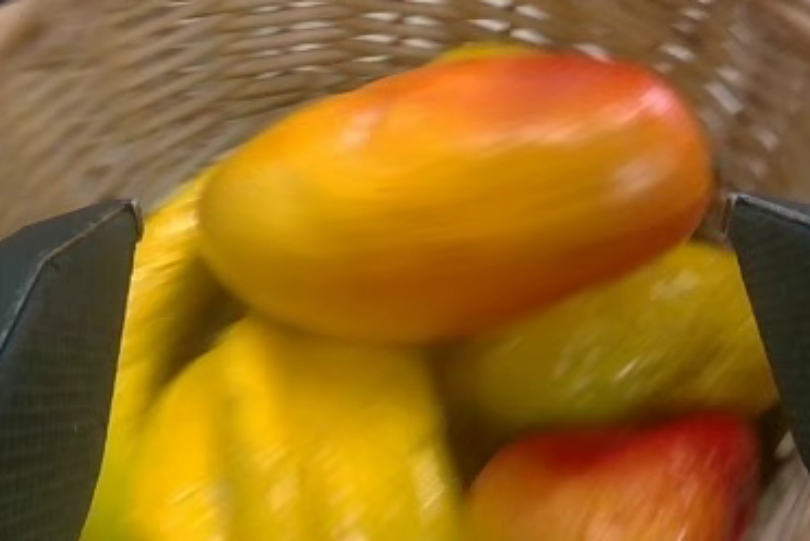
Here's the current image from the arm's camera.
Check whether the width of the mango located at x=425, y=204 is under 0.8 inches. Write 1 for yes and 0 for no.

0

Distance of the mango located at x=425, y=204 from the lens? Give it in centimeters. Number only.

15.2

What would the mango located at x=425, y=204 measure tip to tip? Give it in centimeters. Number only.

9.3

